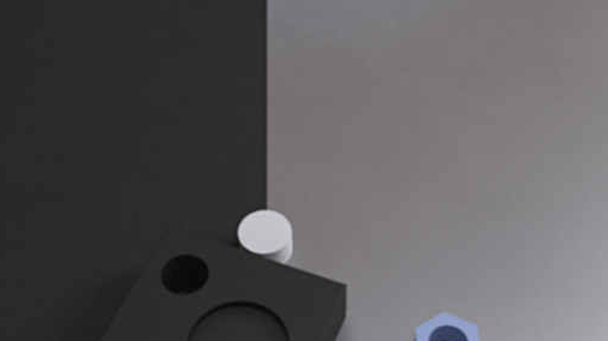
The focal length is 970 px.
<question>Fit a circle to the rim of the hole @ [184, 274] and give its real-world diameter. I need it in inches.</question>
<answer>roughly 1.0in</answer>
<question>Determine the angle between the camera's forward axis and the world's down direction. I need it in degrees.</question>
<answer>roughly 39 deg</answer>
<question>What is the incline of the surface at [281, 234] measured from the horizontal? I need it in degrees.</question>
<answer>roughly 1 deg</answer>
